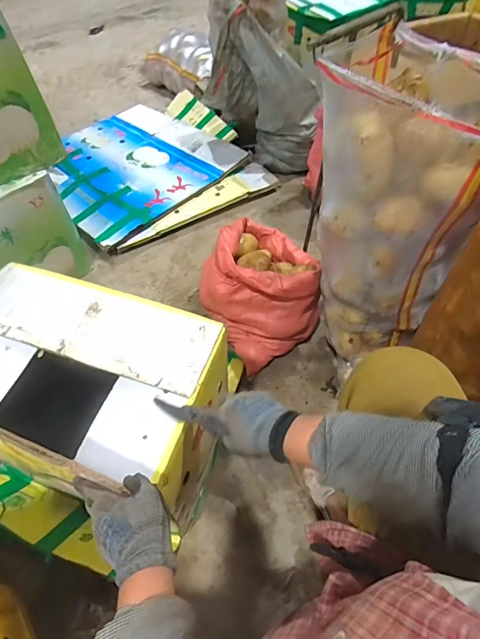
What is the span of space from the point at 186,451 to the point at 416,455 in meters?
0.352

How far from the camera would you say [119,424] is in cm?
61.2

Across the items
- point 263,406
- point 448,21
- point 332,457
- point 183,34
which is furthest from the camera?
point 183,34

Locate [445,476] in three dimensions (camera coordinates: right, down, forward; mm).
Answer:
(186, 142, 362)

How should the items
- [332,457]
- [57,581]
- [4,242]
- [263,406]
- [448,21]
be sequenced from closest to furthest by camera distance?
[332,457]
[263,406]
[57,581]
[4,242]
[448,21]

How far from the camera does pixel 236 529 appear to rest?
0.828 m

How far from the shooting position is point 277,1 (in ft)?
4.395

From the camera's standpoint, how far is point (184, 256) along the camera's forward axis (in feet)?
4.272

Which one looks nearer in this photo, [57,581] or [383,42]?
[383,42]

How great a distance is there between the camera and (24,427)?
615 mm

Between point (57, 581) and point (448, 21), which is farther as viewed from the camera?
point (448, 21)

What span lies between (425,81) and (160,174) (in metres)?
1.037

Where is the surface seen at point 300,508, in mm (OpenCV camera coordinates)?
(128, 399, 847)

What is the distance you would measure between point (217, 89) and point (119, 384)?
3.792ft

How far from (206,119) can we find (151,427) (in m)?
1.437

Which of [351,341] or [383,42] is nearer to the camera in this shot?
[383,42]

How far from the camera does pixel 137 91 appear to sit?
204.6 centimetres

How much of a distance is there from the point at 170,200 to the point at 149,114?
619 mm

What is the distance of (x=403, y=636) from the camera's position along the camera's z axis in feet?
0.813

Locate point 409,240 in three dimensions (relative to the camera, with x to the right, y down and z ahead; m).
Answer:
(0.276, -0.129, 0.652)

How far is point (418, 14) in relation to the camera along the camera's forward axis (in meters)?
1.757

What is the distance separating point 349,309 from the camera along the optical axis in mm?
867

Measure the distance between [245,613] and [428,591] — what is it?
61.2cm
